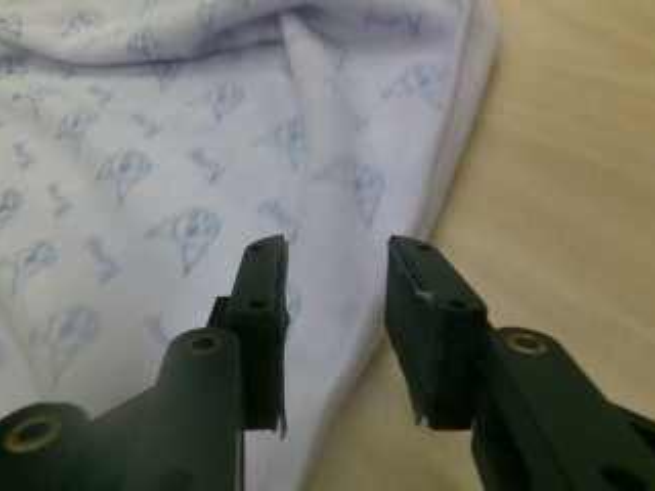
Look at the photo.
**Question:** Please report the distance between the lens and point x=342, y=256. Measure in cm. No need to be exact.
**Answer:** 15

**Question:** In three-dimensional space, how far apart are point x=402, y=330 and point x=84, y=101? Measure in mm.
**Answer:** 224

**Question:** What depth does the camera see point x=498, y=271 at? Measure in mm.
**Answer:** 158

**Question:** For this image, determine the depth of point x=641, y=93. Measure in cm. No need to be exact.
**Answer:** 18

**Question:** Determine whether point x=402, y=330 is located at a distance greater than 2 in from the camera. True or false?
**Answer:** True

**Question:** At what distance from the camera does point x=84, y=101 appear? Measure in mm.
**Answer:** 232

